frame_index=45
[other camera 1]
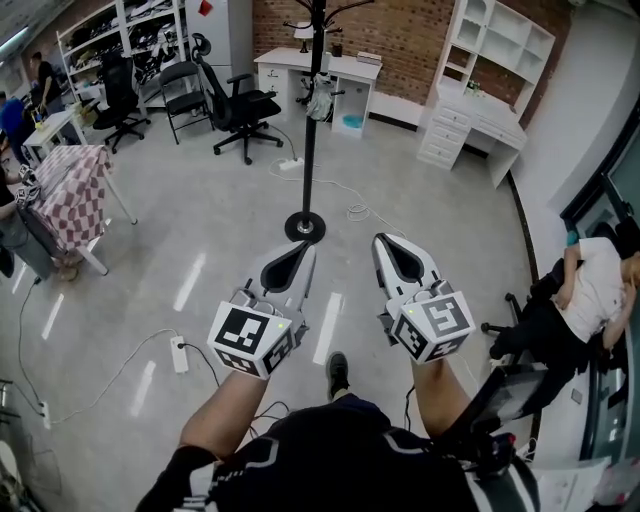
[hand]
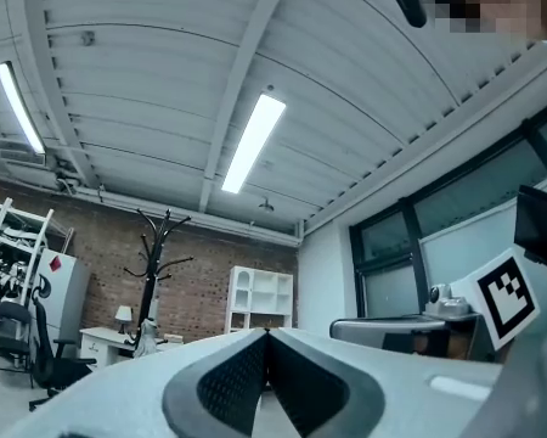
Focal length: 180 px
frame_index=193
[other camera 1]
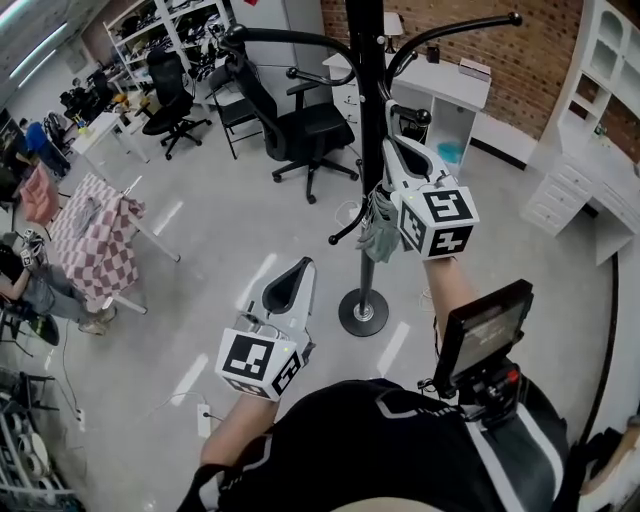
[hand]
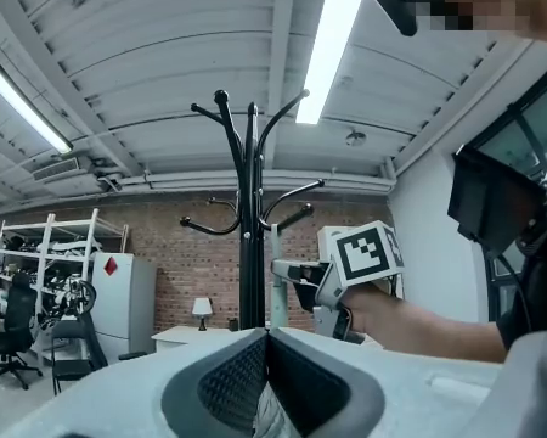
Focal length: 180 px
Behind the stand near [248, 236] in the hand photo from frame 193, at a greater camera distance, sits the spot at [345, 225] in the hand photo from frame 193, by 2.10 m.
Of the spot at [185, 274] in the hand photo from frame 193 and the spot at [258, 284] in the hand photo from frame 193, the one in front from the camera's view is the spot at [258, 284] in the hand photo from frame 193.
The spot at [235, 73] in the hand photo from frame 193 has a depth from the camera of 1.36 m.
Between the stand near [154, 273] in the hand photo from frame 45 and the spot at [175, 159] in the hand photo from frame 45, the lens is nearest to the stand near [154, 273] in the hand photo from frame 45.
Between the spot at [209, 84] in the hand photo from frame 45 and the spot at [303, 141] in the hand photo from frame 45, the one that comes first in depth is the spot at [209, 84] in the hand photo from frame 45.
